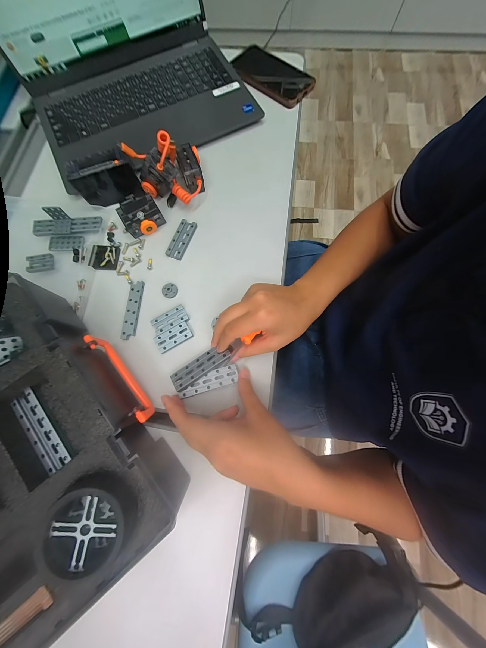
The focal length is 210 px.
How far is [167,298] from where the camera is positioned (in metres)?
0.302

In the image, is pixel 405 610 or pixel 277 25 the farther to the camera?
pixel 277 25

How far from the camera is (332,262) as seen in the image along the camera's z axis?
0.286 meters

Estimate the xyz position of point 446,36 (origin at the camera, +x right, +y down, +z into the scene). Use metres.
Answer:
(1.184, -1.671, 1.222)

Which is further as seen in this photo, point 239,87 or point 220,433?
point 239,87

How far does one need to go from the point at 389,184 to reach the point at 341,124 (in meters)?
0.480

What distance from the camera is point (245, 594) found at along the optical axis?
1.458 ft

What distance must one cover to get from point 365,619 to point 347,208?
132.3 centimetres

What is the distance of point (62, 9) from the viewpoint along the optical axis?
33.9 cm

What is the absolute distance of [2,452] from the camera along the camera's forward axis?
191mm

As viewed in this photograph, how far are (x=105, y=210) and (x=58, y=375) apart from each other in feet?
0.881

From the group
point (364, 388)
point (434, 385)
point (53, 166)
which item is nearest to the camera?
point (434, 385)

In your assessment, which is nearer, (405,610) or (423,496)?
(423,496)

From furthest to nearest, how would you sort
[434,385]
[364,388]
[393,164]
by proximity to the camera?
[393,164] → [364,388] → [434,385]

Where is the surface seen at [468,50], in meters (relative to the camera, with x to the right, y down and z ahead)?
(1.318, -1.598, 1.226)

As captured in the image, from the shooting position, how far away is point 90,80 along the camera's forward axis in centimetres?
39.0

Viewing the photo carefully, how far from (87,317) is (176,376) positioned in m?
0.155

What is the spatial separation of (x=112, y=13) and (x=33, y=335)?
21.91 inches

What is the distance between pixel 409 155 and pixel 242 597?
1.827 meters

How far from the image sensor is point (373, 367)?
0.277 metres

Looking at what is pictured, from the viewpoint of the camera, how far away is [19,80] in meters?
0.369

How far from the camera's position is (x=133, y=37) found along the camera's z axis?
15.18 inches

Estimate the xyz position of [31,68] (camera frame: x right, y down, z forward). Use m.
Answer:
(-0.368, -0.445, 0.365)
